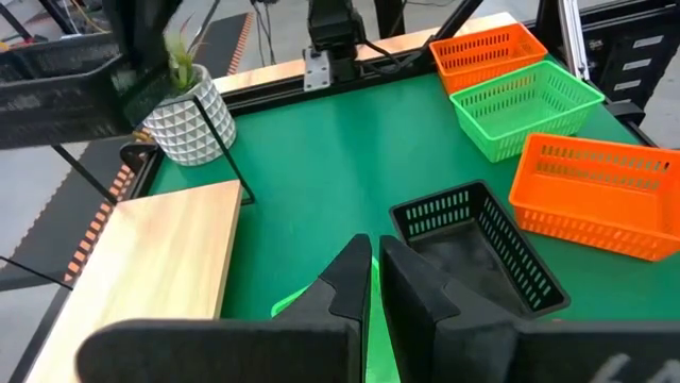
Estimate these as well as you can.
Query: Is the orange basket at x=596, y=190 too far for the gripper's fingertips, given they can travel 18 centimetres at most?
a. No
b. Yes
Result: b.
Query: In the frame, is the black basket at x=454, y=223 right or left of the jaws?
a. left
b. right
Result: b.
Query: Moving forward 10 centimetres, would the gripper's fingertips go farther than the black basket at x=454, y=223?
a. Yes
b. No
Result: b.
